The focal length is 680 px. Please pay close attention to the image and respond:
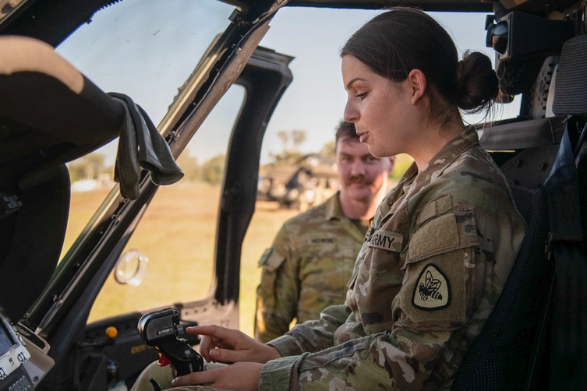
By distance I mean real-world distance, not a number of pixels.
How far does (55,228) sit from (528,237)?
1.24m

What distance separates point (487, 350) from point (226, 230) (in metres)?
2.19

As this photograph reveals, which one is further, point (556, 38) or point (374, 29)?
point (556, 38)

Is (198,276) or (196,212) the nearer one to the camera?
(198,276)

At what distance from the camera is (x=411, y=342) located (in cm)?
145

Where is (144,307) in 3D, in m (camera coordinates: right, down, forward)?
(-0.70, 0.53, 3.19)

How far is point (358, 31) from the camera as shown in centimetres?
175

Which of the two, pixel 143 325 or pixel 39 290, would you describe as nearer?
pixel 143 325

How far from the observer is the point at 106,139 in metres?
1.43

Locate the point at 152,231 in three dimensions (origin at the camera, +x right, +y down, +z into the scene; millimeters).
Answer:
(-2147, 552, 10291)

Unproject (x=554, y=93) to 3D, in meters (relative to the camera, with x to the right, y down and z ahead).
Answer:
(0.75, -0.29, 2.00)

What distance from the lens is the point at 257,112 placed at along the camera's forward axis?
3376 millimetres

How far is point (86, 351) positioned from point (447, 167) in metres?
1.63

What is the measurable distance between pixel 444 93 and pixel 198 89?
1.10 meters

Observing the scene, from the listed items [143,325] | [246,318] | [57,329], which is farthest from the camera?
[246,318]

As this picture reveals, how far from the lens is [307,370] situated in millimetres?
1557

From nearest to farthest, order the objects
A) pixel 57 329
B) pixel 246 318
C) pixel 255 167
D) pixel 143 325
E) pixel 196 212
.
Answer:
pixel 143 325
pixel 57 329
pixel 255 167
pixel 246 318
pixel 196 212

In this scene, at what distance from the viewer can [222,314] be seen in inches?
139

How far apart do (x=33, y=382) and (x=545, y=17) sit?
193 cm

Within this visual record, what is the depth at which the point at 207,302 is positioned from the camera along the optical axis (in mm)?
3495

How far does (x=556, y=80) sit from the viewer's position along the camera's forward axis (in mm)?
2023

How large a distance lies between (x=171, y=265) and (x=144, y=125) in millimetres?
7901

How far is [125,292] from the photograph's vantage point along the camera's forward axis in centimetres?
321
